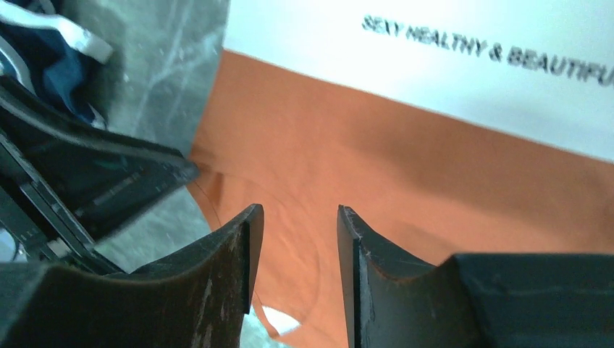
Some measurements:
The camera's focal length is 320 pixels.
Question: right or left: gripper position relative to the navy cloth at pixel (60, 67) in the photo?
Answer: right

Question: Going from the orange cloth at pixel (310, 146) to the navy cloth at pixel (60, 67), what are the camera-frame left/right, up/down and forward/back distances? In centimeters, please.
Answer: left by 20.6 cm, then up by 6.9 cm, then forward by 4.1 cm

